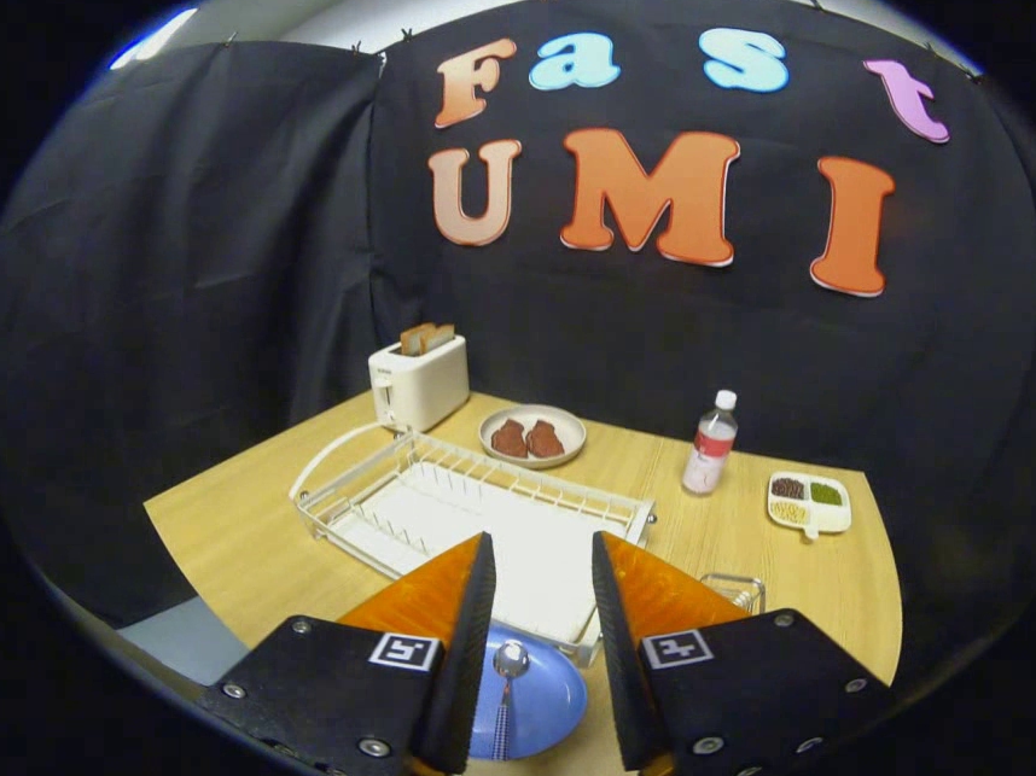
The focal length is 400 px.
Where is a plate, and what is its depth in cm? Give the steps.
Position in the image: (531, 413)
Edges: (479, 436), (586, 436)
Size in pixels = 586 - 479 = 107 px
Real size ≈ 19.3 cm
Distance = focal length · real size / size in pixels = 400 · 19.3 / 107 = 72.1 cm
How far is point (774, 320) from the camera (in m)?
0.624
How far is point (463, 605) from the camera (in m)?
0.091
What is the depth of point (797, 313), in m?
0.598
